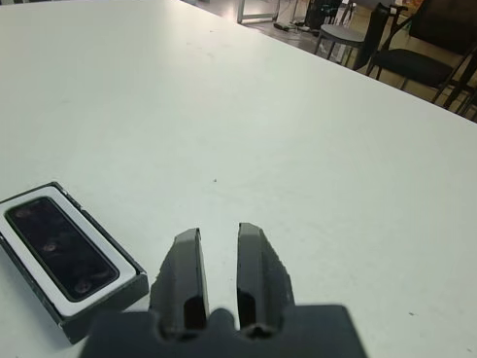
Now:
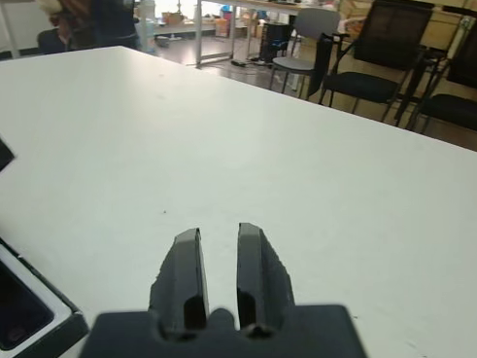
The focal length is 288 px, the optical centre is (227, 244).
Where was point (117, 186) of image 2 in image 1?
[170, 146]
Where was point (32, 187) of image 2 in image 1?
[85, 137]
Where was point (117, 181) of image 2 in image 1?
[169, 141]
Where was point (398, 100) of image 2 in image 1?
[450, 87]
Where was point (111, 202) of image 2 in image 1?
[164, 163]
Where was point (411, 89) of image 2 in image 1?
[466, 77]
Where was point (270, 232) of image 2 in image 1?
[328, 213]
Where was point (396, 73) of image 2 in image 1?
[453, 57]
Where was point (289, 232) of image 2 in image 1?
[347, 216]
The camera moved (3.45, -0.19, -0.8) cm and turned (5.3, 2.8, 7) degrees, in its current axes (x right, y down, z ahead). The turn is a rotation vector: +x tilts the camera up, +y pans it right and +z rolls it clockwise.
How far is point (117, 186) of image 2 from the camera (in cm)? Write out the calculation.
Match in image 1: (170, 146)
Lens distortion: small
Without the rotation = (170, 146) rotated by (-5.3, -2.8, -7) degrees = (147, 182)
Parallax in x = 147 − 117 = 30 px
Pixels from centre = 147 − 227 = -80 px
Depth = (focal length × move right − pixels from centre × move ahead) ÷ parallax = (288 × 3.45 − (-80) × (-0.8)) ÷ 30 = (993.6 − 64) ÷ 30 = 929.6 ÷ 30 = 31.0 cm
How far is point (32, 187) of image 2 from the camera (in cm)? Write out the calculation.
Match in image 1: (85, 137)
Lens distortion: small
Without the rotation = (85, 137) rotated by (-5.3, -2.8, -7) degrees = (61, 183)
Parallax in x = 61 − 32 = 29 px
Pixels from centre = 61 − 227 = -166 px
Depth = (focal length × move right − pixels from centre × move ahead) ÷ parallax = (288 × 3.45 − (-166) × (-0.8)) ÷ 29 = (993.6 − 132.8) ÷ 29 = 860.8 ÷ 29 = 29.7 cm
